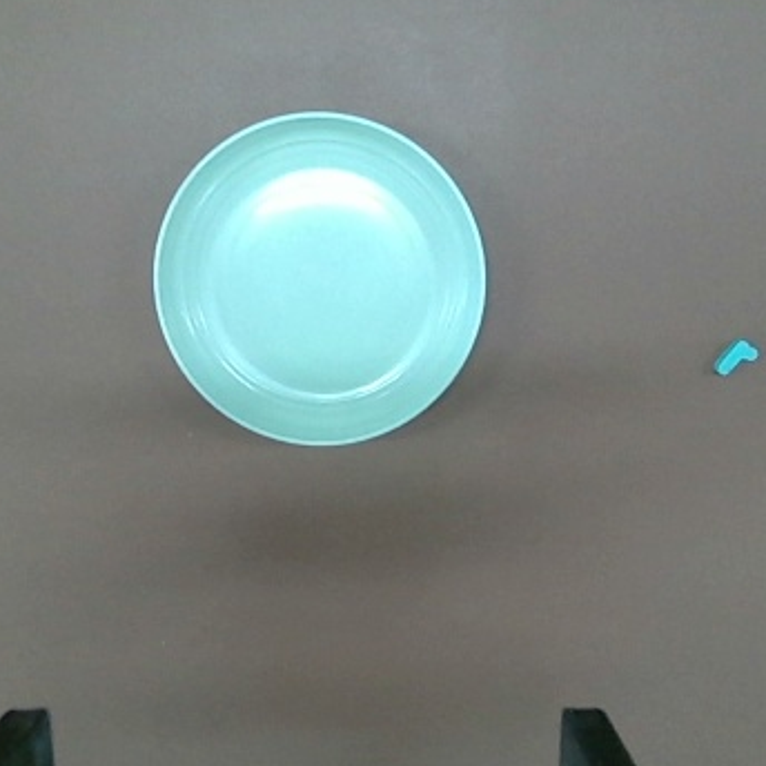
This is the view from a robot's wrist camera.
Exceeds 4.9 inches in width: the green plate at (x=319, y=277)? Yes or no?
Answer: yes
